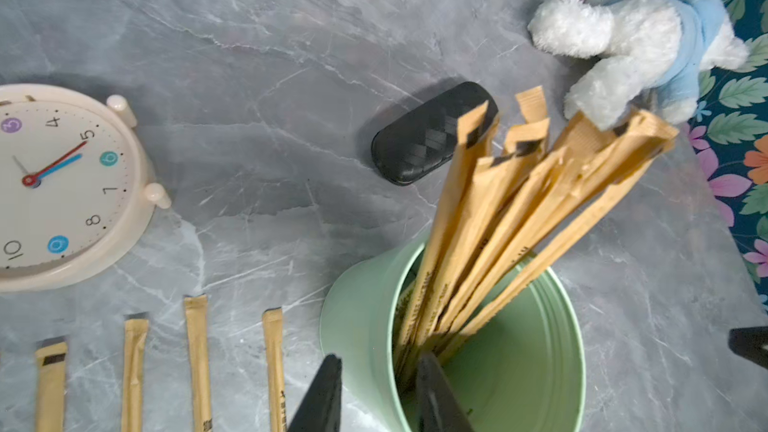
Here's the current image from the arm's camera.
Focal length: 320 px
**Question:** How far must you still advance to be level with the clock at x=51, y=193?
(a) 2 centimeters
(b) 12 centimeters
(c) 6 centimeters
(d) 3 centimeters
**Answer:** b

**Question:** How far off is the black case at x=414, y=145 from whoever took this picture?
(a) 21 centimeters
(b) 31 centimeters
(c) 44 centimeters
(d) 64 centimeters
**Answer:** b

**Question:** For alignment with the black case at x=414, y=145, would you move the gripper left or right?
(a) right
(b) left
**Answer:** a

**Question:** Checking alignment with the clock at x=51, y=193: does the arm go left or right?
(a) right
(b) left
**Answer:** b

